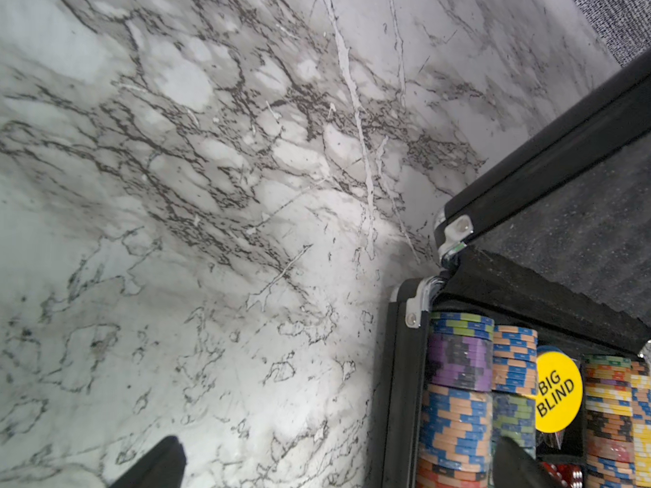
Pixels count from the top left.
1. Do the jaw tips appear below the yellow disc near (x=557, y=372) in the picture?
yes
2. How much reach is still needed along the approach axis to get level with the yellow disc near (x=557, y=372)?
~0.096 meters
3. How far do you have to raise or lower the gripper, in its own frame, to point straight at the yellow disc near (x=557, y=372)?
down 0.069 meters
